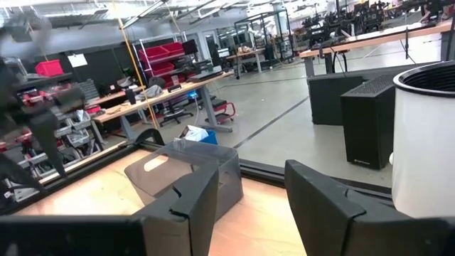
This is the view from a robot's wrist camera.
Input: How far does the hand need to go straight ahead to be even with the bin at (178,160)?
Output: About 351 millimetres.
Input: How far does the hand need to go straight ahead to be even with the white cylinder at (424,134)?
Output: About 17 millimetres.
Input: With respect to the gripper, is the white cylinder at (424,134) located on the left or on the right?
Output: My answer: right.
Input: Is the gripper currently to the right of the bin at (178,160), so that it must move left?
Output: Yes
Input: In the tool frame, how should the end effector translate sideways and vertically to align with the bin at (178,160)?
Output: It's 123 millimetres left and 183 millimetres down.
